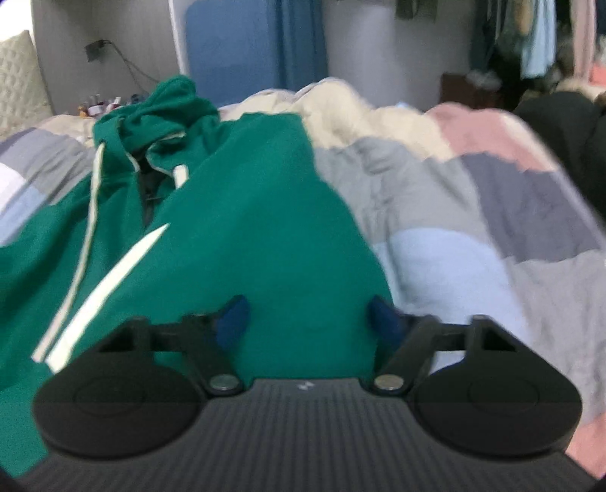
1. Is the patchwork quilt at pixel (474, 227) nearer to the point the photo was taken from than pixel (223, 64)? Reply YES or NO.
YES.
